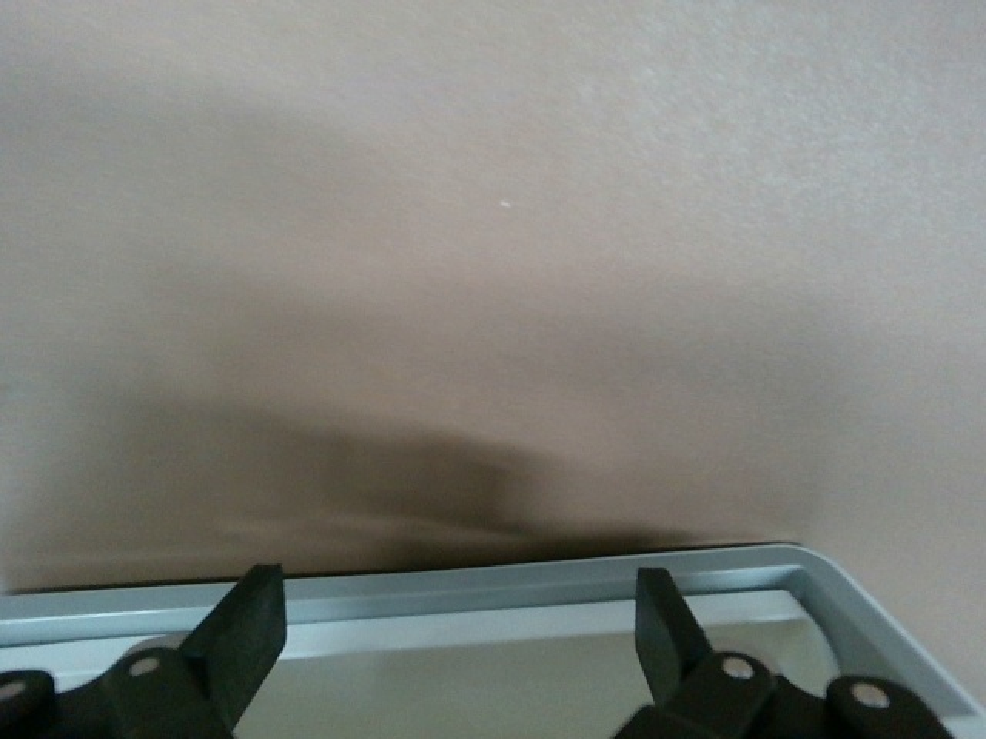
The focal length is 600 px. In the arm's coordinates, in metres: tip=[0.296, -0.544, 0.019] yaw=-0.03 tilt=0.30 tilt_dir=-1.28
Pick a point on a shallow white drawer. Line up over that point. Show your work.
Shallow white drawer: pixel (464, 591)
Spot straight below the gripper: (455, 531)
Error right in the picture ≈ 0.001 m
Error up in the picture ≈ -0.014 m
Picture right, in the arm's axes = (cos(yaw), sin(yaw)) = (cos(-0.03), sin(-0.03)) = (1.000, -0.030)
Picture up, in the arm's axes = (-sin(yaw), cos(yaw)) = (0.030, 1.000)
Move = error right · picture right + error up · picture up = 0.001 · (1.000, -0.030) + (-0.014) · (0.030, 1.000) = (0.001, -0.014) m
Goal = tip + move = (0.296, -0.544) + (0.001, -0.014) = (0.297, -0.558) m
Length of the move = √(0.001² + (-0.014)²) = 0.014 m
Lined up before moving (within 0.02 m)? 0.014 < 0.02, so yes
